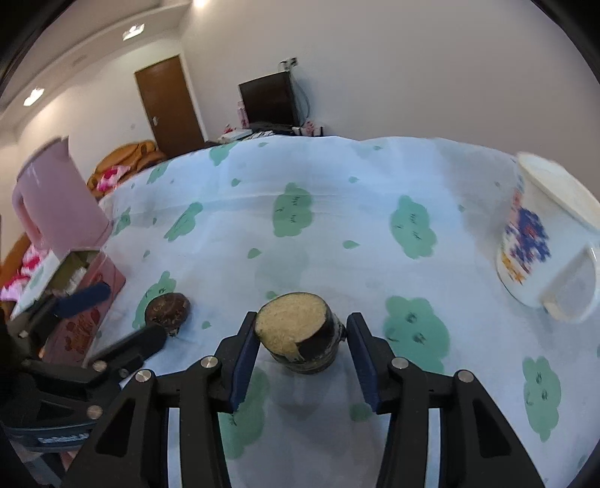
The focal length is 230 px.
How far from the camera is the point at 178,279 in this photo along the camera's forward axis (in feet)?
0.653

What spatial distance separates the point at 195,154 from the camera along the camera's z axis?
292 mm

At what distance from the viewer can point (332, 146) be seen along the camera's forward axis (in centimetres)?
23.4

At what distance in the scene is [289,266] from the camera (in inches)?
7.49

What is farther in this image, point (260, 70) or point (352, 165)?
point (260, 70)

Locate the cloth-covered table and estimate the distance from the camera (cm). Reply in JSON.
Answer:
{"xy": [337, 225], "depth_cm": 21.5}

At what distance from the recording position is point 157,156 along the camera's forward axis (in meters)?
2.607

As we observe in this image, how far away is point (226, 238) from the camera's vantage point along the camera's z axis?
23.0 cm

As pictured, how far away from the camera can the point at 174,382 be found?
6.4cm

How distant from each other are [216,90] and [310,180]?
3170 mm

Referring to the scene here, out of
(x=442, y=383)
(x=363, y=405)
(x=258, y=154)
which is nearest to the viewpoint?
(x=442, y=383)

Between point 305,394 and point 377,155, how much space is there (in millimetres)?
224

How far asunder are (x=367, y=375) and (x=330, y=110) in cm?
158.8

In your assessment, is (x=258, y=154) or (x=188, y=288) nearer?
(x=188, y=288)

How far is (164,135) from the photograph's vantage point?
3.101 metres

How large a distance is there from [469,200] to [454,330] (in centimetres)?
13.8

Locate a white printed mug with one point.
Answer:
(543, 244)

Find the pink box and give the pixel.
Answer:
(85,282)

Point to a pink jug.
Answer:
(56, 195)

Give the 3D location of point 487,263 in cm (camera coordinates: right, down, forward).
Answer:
(16.3, 0.4, 15.5)

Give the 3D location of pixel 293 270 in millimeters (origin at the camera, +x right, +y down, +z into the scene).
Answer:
(-8, 9, 187)
